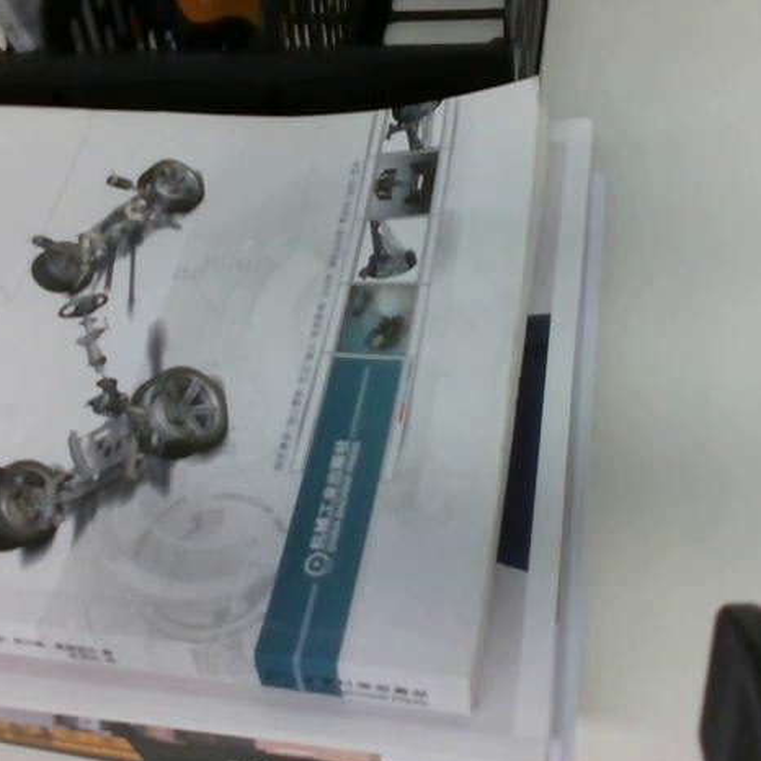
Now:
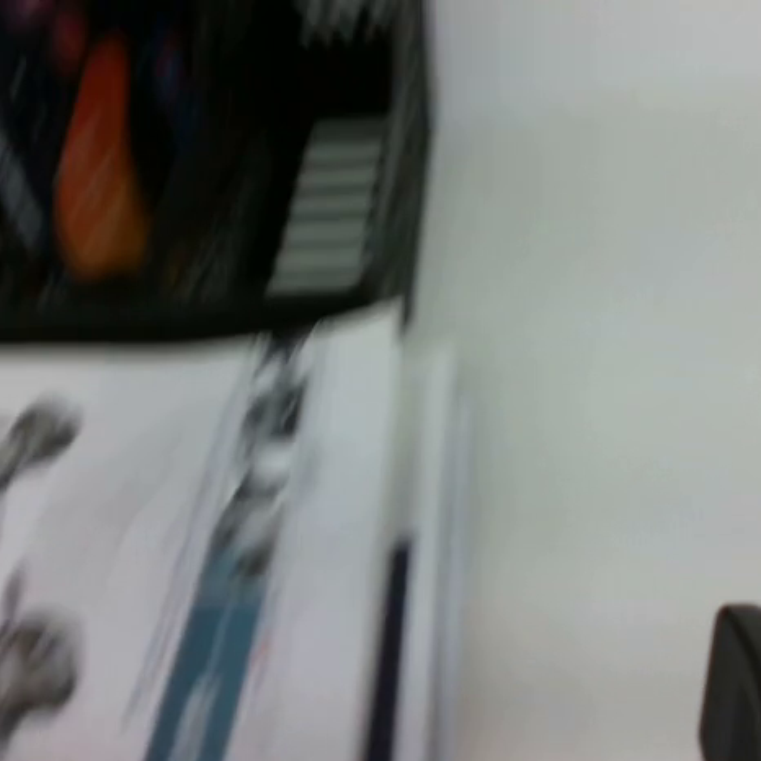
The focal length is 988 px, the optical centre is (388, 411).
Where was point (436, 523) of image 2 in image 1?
[569, 297]
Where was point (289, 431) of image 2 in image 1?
[424, 197]
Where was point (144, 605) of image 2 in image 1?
[286, 364]
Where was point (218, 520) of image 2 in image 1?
[352, 286]
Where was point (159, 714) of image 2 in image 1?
[308, 465]
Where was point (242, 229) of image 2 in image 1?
out of view
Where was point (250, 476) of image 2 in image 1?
[384, 242]
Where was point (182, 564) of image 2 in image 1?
[320, 326]
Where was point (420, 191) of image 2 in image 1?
out of view
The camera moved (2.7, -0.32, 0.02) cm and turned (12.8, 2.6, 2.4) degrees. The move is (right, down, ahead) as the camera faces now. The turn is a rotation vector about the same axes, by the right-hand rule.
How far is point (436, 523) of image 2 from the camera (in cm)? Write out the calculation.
Match in image 1: (569, 297)
Lens distortion: small
Corrected for the turn = (569, 297) rotated by (-12.8, -2.6, -2.4) degrees = (522, 512)
Shift in x = 522 - 436 = 86 px
Pixels from centre = 522 - 388 = 134 px
Depth = (focal length × move right - pixels from centre × move ahead) / shift = (988 × 2.7 - 134 × 0.02) / 86 = (2667.6 - 2.68) / 86 = 2664.92 / 86 = 31.0 cm
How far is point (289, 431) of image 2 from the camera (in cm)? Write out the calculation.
Match in image 1: (424, 197)
Lens distortion: small
Corrected for the turn = (424, 197) rotated by (-12.8, -2.6, -2.4) degrees = (374, 421)
Shift in x = 374 - 289 = 85 px
Pixels from centre = 374 - 388 = -14 px
Depth = (focal length × move right - pixels from centre × move ahead) / shift = (988 × 2.7 - (-14) × 0.02) / 85 = (2667.6 - (-0.28)) / 85 = 2667.88 / 85 = 31.4 cm
